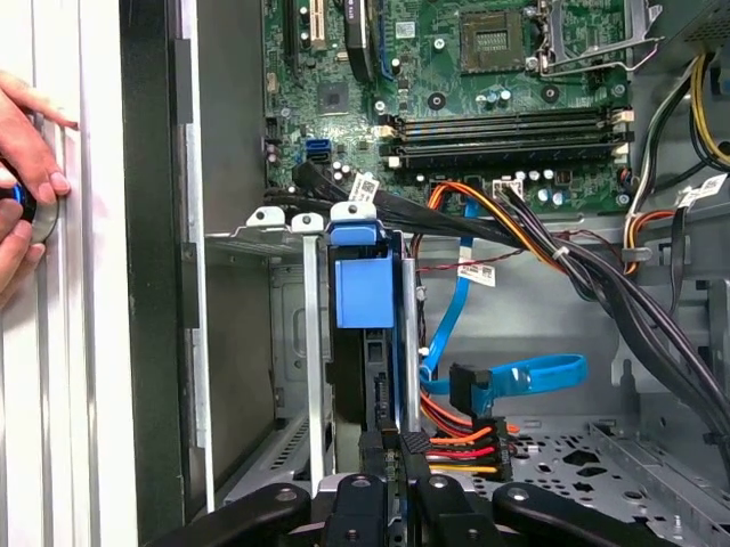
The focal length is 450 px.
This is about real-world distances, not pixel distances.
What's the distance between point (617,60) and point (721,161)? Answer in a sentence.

The actual distance between point (617,60) and point (721,161) is close to 0.090 meters.

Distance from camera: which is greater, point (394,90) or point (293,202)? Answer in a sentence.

In terms of distance to the camera, between point (394,90) and point (293,202) the larger belongs to point (394,90).

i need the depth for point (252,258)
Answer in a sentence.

The range from the camera to point (252,258) is 0.294 meters.

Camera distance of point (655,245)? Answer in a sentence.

The distance between the lens and point (655,245) is 0.266 meters.

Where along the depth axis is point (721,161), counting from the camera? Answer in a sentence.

Judging by eye, point (721,161) is 0.262 meters from the camera.

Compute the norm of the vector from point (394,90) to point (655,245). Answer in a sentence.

distance from point (394,90) to point (655,245) is roughly 0.193 meters

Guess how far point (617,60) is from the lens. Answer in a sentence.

Judging by eye, point (617,60) is 0.291 meters from the camera.

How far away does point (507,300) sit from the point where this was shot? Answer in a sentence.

The camera depth at point (507,300) is 0.322 meters.

